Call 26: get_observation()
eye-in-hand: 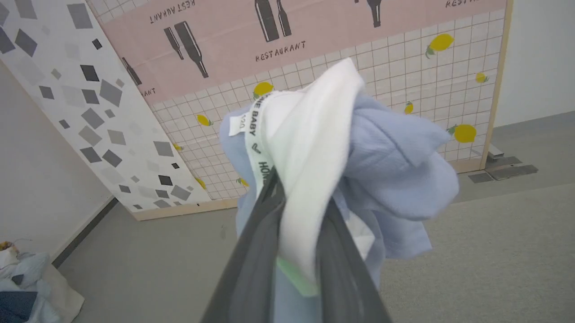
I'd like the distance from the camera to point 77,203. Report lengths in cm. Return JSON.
{"answer_cm": 131.9}

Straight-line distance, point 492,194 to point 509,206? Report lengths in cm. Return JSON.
{"answer_cm": 56.4}

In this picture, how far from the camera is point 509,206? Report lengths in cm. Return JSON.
{"answer_cm": 38.0}

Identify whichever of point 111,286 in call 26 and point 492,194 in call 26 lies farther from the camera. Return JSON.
{"answer": "point 111,286 in call 26"}

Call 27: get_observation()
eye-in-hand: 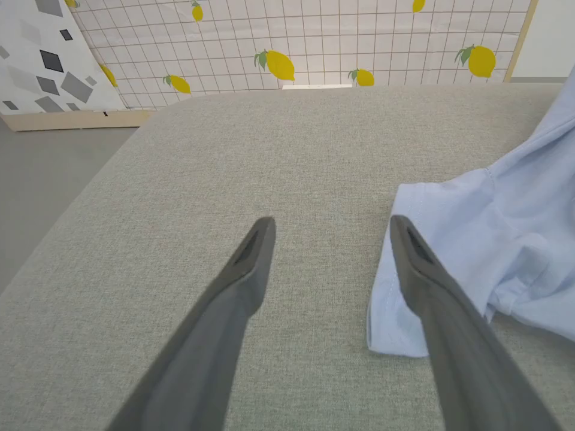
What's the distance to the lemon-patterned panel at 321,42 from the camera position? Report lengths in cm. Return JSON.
{"answer_cm": 79.6}

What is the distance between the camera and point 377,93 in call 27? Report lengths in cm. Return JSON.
{"answer_cm": 37.2}

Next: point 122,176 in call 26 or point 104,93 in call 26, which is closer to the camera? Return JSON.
{"answer": "point 104,93 in call 26"}

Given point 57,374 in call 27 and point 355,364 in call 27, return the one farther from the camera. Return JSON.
{"answer": "point 57,374 in call 27"}

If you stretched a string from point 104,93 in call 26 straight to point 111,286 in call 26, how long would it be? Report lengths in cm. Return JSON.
{"answer_cm": 86.7}

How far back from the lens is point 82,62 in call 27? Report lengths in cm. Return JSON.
{"answer_cm": 95.2}

